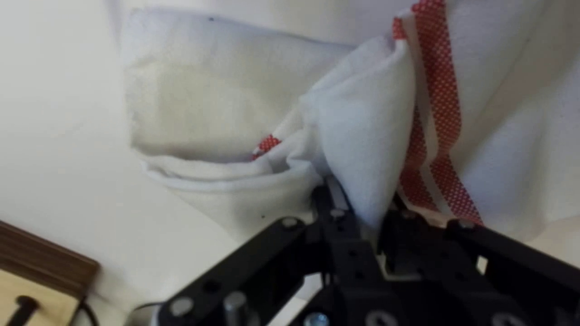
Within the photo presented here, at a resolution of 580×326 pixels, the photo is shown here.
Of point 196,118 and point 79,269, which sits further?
point 79,269

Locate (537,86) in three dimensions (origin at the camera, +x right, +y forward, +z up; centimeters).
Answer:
(10.5, 14.1, 3.3)

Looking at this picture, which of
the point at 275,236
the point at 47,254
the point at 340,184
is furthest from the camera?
the point at 47,254

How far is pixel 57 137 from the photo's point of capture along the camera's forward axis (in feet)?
0.589

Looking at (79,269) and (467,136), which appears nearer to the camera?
(467,136)

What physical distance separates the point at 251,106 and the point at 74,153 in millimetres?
106

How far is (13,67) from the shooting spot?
16.0 cm

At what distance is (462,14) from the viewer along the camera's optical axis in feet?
0.408

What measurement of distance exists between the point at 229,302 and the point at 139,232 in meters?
0.152

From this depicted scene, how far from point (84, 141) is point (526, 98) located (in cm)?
21.7

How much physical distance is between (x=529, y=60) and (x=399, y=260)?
3.90 inches

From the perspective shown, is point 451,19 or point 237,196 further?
point 237,196

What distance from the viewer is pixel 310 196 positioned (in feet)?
0.522

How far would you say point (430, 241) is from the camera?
0.106 metres

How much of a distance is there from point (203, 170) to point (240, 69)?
0.052 metres

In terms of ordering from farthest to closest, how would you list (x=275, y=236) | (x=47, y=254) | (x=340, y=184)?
(x=47, y=254), (x=340, y=184), (x=275, y=236)

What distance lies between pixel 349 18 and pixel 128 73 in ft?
0.340

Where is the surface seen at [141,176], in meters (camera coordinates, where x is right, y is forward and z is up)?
(-0.084, 0.189, -0.007)

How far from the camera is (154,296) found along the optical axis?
0.822ft

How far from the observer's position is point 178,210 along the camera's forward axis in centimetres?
20.1

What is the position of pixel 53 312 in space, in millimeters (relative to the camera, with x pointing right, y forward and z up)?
(-169, 237, -106)

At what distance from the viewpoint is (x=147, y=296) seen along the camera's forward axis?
25.1cm

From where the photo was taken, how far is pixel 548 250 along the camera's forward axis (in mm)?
200
